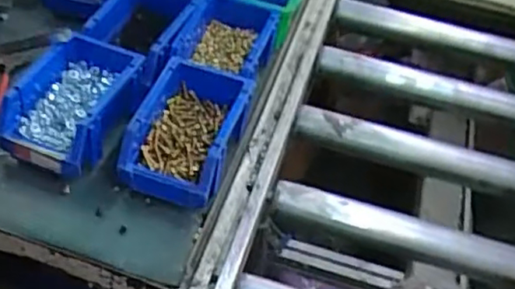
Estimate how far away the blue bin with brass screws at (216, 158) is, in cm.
69.6
